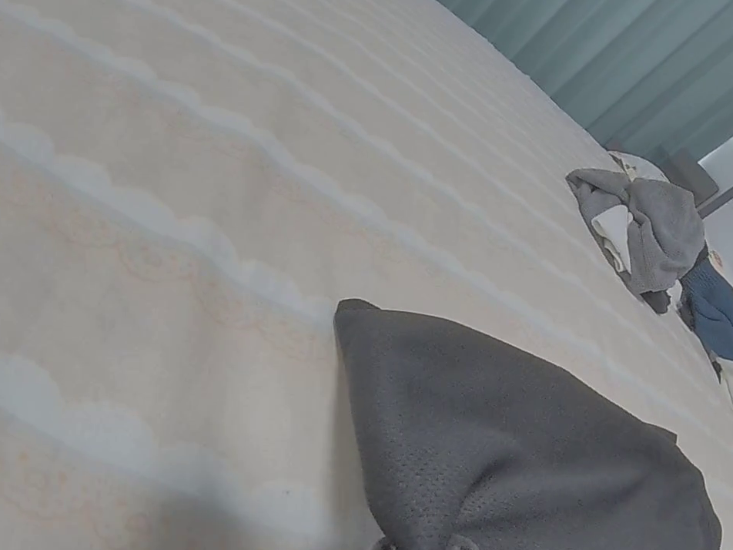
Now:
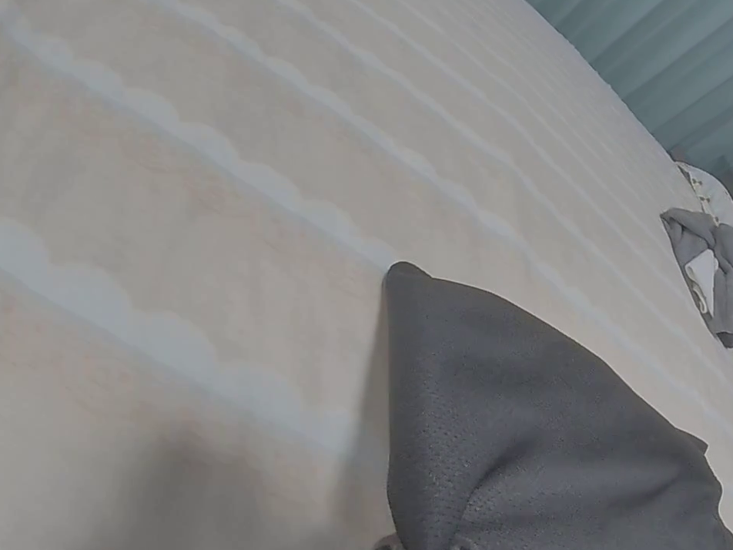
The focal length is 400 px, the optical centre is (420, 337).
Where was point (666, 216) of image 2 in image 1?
[572, 177]
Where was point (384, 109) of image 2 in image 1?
[119, 30]
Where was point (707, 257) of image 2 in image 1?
[619, 211]
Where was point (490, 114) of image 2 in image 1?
[290, 43]
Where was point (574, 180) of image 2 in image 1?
[411, 112]
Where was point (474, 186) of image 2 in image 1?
[212, 87]
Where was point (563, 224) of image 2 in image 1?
[365, 138]
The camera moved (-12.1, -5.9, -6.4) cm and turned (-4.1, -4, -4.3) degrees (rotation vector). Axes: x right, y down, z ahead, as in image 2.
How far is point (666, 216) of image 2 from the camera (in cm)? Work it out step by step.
Same point in image 1: (572, 177)
Lens distortion: too large to triangulate
Estimated depth ≈ 57.9 cm
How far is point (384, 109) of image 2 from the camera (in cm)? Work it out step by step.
Same point in image 1: (119, 30)
Lens distortion: too large to triangulate
Estimated depth ≈ 21.4 cm
